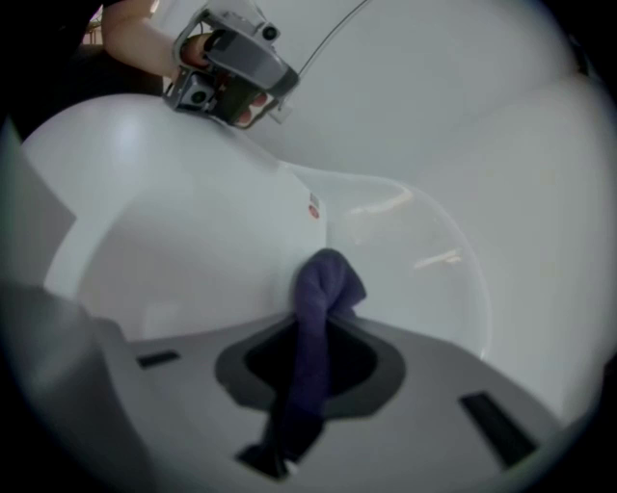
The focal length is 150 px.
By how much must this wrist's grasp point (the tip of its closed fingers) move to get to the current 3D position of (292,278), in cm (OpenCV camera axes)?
(-1.0, -2.0, 2.9)

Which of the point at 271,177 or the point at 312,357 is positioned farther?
the point at 271,177

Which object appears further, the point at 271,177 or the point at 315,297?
the point at 271,177

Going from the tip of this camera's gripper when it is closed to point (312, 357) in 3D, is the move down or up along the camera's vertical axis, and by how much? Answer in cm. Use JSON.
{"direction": "down", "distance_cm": 2.4}

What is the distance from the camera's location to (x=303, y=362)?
8.3 cm

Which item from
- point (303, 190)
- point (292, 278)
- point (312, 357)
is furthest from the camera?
point (303, 190)

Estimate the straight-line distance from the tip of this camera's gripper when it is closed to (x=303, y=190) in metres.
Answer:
0.165

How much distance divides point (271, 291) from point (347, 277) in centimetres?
7.0

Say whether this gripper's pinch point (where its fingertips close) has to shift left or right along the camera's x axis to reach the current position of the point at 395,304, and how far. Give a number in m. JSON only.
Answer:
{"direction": "right", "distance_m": 0.117}

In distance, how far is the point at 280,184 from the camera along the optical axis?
170 millimetres

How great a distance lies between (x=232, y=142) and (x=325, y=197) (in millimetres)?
180

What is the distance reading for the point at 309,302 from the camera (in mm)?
101

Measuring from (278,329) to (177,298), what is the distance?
0.200 ft

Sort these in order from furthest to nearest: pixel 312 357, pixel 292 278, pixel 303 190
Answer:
pixel 303 190 → pixel 292 278 → pixel 312 357

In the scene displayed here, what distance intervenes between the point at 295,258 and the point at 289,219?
45 millimetres

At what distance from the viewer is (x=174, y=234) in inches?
2.80

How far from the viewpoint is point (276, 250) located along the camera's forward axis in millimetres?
136

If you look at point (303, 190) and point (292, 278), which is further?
point (303, 190)

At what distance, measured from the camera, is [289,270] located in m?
0.137

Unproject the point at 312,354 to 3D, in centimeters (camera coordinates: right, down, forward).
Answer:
(0.2, 7.5, 8.5)

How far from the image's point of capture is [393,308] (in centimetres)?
16.2

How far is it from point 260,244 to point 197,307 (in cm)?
7.4

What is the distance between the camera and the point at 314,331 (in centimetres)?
9.2

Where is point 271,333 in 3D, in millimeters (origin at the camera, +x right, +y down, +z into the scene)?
(-22, 50, 72)

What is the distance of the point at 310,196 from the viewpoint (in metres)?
0.213

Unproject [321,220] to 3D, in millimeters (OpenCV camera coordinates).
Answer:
(16, -33, 205)
